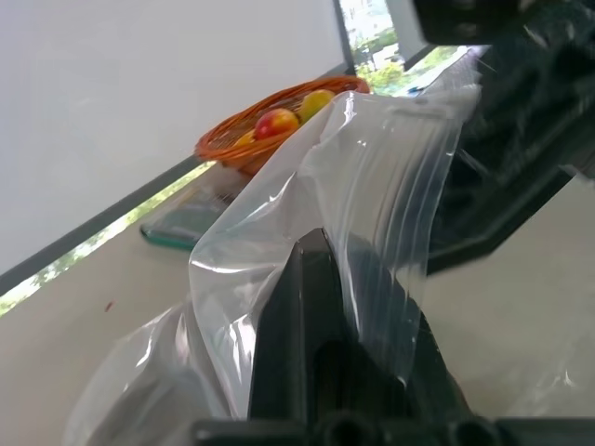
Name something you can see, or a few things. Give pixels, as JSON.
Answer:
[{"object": "clear plastic bag", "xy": [372, 186]}]

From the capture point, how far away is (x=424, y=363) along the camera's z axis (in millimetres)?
62

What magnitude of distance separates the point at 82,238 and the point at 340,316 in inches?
28.50

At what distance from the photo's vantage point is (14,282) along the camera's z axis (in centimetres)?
60.9

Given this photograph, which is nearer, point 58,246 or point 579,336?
point 579,336

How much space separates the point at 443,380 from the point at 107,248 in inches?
20.84

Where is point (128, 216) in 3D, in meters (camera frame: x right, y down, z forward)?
(-0.326, -0.013, 0.711)

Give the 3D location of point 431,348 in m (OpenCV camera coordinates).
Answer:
(0.024, 0.022, 0.063)

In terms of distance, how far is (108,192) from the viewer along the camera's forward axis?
67.9cm

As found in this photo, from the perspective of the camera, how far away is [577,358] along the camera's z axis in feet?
0.588

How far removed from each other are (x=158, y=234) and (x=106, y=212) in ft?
1.018

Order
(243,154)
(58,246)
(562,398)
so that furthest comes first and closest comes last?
(58,246)
(243,154)
(562,398)

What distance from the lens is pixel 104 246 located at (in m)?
0.513

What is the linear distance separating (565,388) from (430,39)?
170mm

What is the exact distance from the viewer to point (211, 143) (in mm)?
555

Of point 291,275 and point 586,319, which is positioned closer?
point 291,275

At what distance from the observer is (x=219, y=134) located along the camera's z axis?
57.6cm

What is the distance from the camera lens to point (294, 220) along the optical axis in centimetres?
11.3
